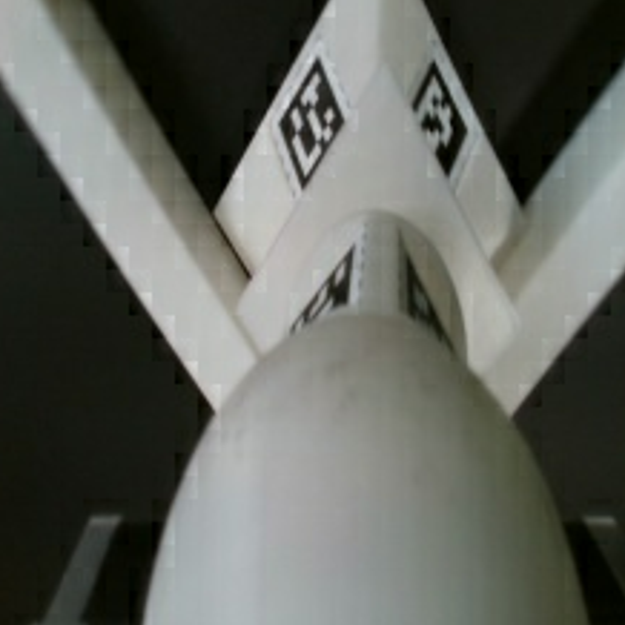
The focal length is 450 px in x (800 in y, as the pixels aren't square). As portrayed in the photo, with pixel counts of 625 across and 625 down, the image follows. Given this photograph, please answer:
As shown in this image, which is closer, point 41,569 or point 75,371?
point 75,371

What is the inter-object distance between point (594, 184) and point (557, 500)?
9.3 cm

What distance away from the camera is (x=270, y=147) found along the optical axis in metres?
0.17

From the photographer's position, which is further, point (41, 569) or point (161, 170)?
point (41, 569)

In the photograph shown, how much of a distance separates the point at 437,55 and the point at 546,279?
0.06 meters

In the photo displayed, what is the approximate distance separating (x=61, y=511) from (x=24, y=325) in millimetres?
54

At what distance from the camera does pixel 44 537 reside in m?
0.22

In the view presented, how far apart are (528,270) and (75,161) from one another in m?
0.15

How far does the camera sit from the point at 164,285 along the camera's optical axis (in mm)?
159

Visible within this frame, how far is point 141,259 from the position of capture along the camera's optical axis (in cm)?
15.7

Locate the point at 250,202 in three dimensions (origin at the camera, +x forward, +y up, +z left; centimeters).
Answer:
(17.1, 2.4, 2.3)

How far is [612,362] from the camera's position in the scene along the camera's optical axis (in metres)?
0.19

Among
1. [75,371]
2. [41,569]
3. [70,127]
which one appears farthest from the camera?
[41,569]

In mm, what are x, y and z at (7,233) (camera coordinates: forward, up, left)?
(191, 19, 127)

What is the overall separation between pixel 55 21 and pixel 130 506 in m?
0.13

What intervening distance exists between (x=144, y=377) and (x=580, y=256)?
0.569 ft

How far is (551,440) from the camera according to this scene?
0.20 m

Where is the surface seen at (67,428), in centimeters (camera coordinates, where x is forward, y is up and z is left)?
(20.9, -3.0, 11.2)

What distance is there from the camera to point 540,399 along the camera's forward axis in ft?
0.64

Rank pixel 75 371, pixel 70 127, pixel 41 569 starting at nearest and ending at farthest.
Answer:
pixel 70 127, pixel 75 371, pixel 41 569

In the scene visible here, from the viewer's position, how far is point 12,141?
0.600ft

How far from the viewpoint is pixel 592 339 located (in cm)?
18.9

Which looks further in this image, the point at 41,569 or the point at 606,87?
the point at 41,569
